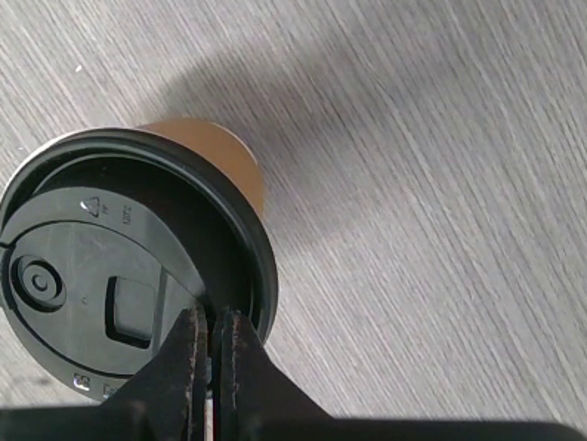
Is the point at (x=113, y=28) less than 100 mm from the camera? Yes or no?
No.
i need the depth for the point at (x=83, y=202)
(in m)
Its depth is about 0.145 m.
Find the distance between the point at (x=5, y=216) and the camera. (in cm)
Somewhere near 16.1 cm.
